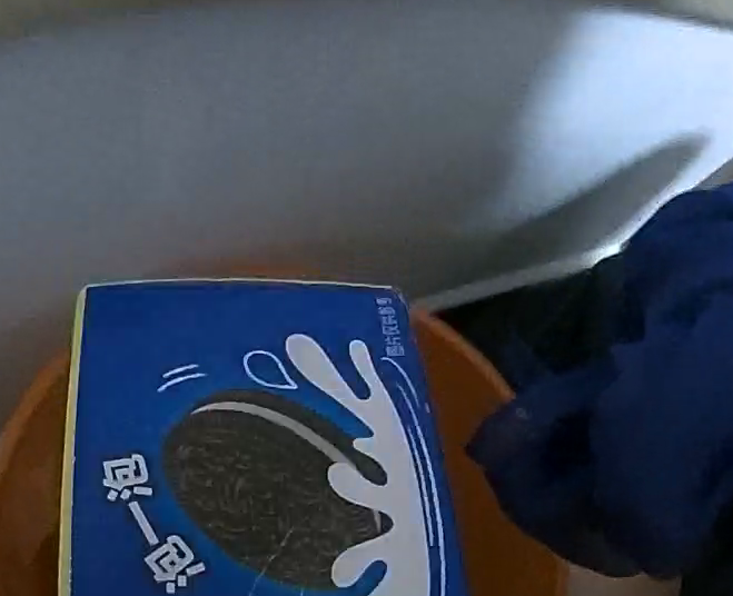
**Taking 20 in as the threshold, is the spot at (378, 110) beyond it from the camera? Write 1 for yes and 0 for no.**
0

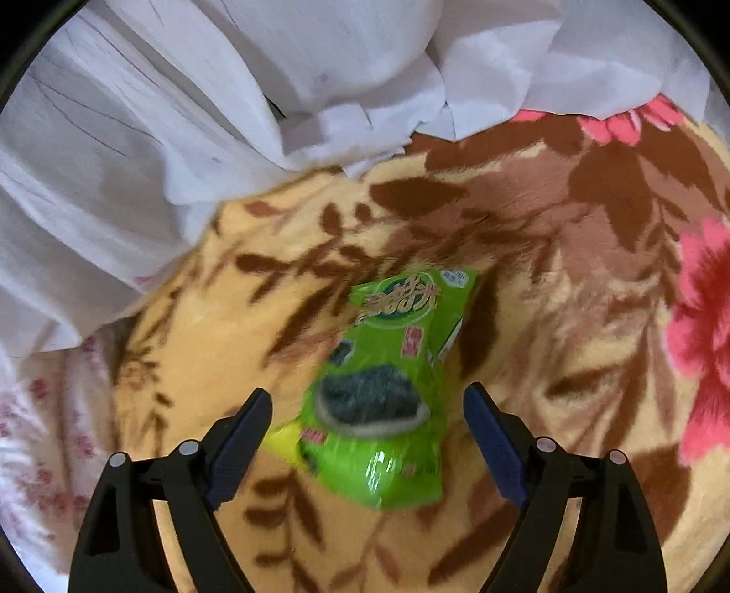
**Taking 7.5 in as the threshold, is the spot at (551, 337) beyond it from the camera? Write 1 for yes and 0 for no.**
0

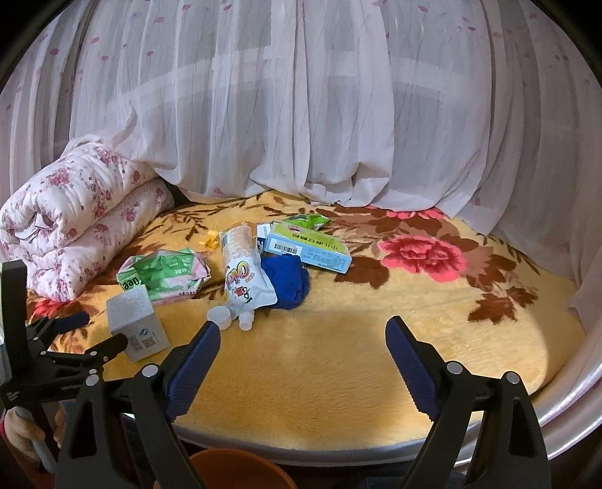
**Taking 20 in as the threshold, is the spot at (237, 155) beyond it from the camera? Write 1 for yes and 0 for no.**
1

